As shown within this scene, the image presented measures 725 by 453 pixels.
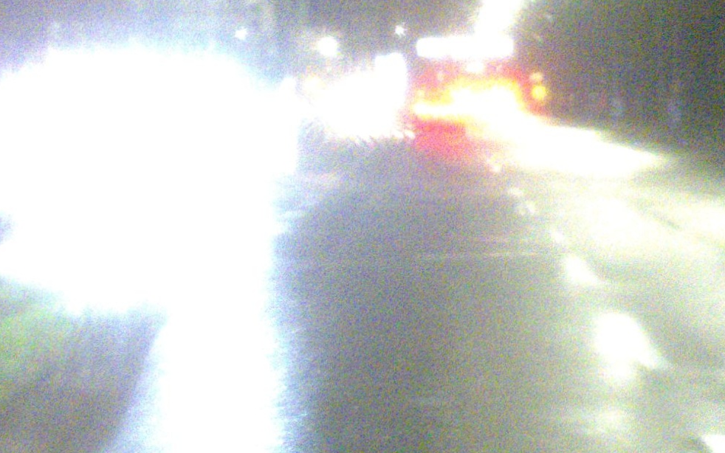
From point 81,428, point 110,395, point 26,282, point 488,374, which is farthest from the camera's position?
point 26,282

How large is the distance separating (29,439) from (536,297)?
8444mm

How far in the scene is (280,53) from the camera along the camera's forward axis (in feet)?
138

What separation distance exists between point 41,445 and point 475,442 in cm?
195

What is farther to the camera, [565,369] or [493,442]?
[565,369]

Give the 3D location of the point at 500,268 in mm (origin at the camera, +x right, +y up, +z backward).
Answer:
(1195, -360, -22006)

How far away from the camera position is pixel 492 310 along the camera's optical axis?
17.9m

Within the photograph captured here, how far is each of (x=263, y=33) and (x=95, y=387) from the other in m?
29.0

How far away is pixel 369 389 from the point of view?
13503mm

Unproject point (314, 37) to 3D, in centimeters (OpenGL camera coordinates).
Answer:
(-81, 314, -4223)

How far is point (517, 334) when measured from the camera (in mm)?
16521

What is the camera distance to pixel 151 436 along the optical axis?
1151 cm

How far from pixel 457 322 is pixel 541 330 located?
83cm

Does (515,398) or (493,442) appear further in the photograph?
(515,398)

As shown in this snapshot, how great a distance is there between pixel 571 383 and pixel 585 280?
7.18 metres

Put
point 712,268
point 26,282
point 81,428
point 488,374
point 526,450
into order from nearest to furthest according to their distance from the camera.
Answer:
point 526,450, point 81,428, point 488,374, point 26,282, point 712,268

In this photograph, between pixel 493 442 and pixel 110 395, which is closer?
pixel 493 442

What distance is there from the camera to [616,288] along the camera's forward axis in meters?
19.7

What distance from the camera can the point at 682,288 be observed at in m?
19.6

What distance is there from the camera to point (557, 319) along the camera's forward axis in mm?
17576

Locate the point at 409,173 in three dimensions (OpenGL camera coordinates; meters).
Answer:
(0.78, 0.87, -41.97)

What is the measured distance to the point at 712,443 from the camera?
1152 cm

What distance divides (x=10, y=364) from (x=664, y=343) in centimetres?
457
